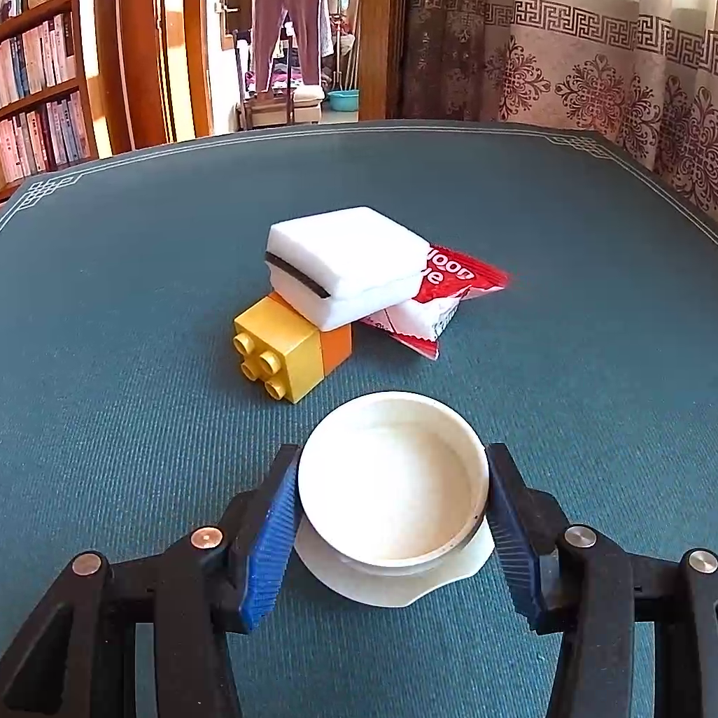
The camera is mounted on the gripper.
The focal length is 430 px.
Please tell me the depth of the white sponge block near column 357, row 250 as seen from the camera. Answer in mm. 161 millimetres
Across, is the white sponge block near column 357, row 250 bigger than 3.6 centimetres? Yes
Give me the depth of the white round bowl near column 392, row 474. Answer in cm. 11.1 centimetres
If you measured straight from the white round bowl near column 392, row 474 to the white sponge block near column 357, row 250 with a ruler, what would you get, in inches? 3.4 inches
